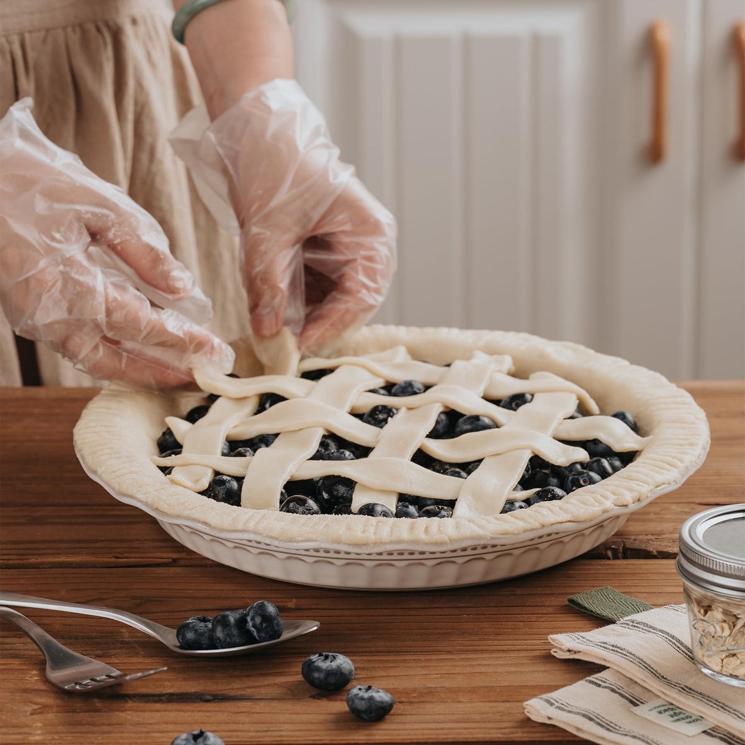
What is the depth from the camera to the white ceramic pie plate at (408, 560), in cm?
68.0
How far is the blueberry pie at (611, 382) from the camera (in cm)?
75.7
